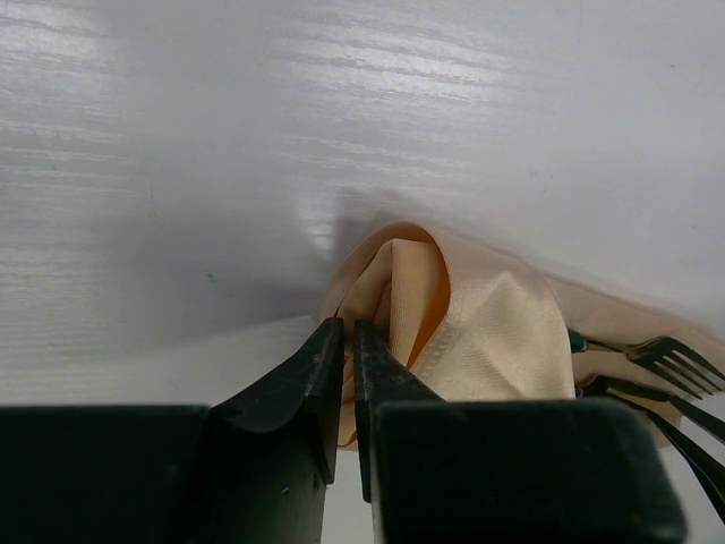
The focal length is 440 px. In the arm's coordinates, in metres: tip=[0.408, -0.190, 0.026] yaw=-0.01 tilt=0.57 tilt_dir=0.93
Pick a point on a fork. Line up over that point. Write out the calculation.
Fork: at (663, 356)
Going straight down, the gripper lands at: (336, 309)
Offset right in the image ~ 0.166 m
Offset up in the image ~ -0.053 m
Image right, in the arm's axes = (cos(yaw), sin(yaw)) = (cos(-0.01), sin(-0.01)) = (1.000, -0.010)
Image up, in the arm's axes = (-sin(yaw), cos(yaw)) = (0.010, 1.000)
Move = offset right * image right + offset up * image up = 0.166 * (1.000, -0.010) + (-0.053) * (0.010, 1.000) = (0.165, -0.055) m
Target = tip + move = (0.408, -0.190) + (0.165, -0.055) = (0.573, -0.245) m
Distance to move = sqrt(0.165**2 + (-0.055)**2) = 0.174 m
Lined up already (within 0.02 m)? 0.174 >= 0.02, so no
